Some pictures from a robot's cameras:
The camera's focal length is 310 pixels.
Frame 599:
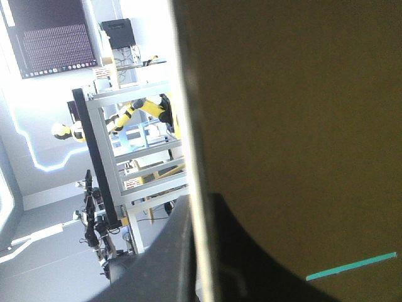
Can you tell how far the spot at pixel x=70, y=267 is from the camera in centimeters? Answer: 411 cm.
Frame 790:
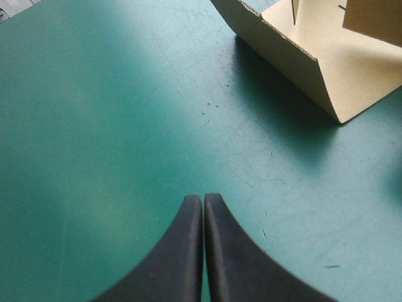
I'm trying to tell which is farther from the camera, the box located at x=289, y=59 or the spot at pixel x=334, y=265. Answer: The box located at x=289, y=59.
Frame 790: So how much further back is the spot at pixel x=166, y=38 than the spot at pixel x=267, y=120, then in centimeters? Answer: 12 cm.
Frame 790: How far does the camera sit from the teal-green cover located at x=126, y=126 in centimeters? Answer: 37 cm.
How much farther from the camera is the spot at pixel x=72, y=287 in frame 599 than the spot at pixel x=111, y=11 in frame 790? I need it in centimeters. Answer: 332 cm.
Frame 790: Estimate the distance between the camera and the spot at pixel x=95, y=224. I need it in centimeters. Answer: 31 cm.
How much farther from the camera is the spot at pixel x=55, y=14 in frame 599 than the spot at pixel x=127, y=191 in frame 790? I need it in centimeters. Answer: 421 cm.
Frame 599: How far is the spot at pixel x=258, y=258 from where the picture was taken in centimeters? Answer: 7 cm.
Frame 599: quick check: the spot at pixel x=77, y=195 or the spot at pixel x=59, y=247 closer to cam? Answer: The spot at pixel x=59, y=247.
